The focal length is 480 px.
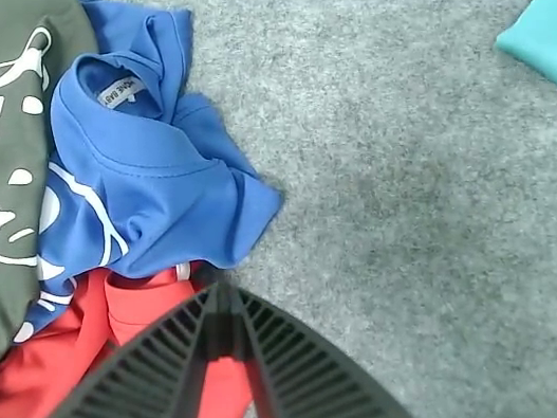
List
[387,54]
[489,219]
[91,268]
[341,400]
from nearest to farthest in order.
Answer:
[341,400] → [91,268] → [489,219] → [387,54]

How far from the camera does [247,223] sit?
0.235m

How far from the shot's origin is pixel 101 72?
240 mm

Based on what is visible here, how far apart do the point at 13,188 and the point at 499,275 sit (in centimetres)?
23.0

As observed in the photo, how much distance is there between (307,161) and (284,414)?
18.2cm

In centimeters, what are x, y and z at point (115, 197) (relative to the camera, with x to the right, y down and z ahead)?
(-7.3, -0.5, 21.1)

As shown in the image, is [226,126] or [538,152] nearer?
[538,152]

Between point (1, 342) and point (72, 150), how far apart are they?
0.301 ft

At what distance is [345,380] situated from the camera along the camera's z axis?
0.302ft

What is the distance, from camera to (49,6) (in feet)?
0.863

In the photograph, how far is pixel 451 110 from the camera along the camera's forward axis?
25.0 cm

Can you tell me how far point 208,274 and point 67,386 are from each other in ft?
0.271

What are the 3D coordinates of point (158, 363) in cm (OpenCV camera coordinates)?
(-2.5, 3.2, 9.7)

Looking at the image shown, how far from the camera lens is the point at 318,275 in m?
0.241

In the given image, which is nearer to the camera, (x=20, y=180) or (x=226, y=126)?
(x=20, y=180)

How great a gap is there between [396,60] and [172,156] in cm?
13.5

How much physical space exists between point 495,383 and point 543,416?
0.91 inches

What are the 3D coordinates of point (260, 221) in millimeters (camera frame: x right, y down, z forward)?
(-9, 6, 237)

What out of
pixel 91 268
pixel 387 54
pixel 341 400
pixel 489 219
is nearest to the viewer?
pixel 341 400

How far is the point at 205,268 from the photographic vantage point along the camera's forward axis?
24.8cm

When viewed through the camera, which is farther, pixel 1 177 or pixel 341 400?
pixel 1 177

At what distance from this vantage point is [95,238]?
0.687 feet

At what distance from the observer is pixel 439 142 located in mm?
247
